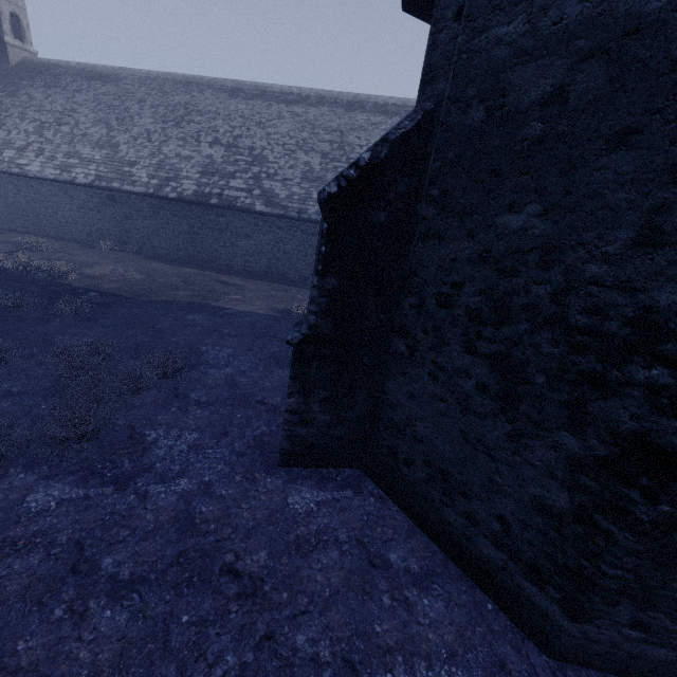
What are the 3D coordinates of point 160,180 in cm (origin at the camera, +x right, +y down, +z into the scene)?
(-845, -750, 1605)

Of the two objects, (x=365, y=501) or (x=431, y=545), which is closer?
(x=431, y=545)

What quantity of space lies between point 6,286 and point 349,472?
12533 mm

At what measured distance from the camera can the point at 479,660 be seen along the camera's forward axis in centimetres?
342

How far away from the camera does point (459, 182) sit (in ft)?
11.5

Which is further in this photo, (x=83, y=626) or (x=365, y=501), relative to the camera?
(x=365, y=501)

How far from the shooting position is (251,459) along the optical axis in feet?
17.9

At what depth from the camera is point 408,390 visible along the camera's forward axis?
4473mm

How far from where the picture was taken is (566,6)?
2611mm

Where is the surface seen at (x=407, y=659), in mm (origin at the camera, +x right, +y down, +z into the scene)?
(685, 3175, 3348)

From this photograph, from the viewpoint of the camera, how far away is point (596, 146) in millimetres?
2598

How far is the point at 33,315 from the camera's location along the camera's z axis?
910 cm

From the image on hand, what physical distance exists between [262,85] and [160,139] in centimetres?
654

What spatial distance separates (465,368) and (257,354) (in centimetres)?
611

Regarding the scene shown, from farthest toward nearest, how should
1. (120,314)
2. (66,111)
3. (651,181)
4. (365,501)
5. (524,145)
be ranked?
(66,111), (120,314), (365,501), (524,145), (651,181)

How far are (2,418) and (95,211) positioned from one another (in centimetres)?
1544

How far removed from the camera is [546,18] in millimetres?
2721

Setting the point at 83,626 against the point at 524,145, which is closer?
the point at 524,145

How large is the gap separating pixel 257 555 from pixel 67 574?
1.99m

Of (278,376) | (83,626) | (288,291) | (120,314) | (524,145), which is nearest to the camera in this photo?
(524,145)

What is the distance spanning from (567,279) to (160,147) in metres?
20.0

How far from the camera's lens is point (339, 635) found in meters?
3.46

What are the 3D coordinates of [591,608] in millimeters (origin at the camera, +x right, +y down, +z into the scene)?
(2359, 2517, 3152)
